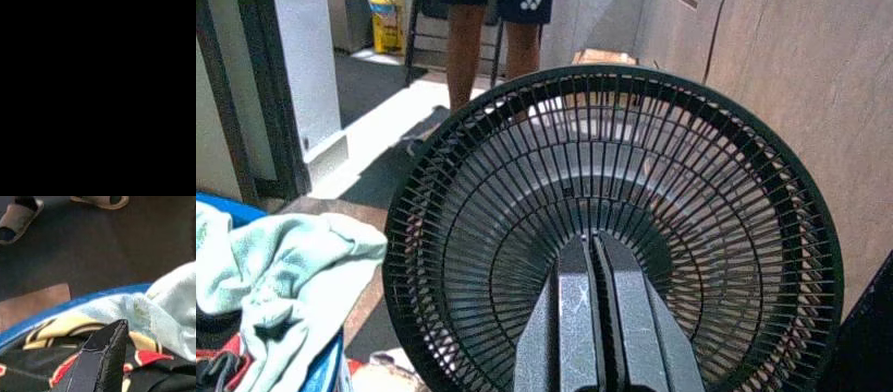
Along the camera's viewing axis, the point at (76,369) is 3.5 inches out.
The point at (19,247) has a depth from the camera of 51.7 inches.
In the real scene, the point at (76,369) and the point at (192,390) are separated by 4.8 inches, point to point.
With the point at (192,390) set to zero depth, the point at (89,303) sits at 2.3 inches.
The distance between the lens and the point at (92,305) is 9.8 inches.
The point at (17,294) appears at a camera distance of 44.5 inches.
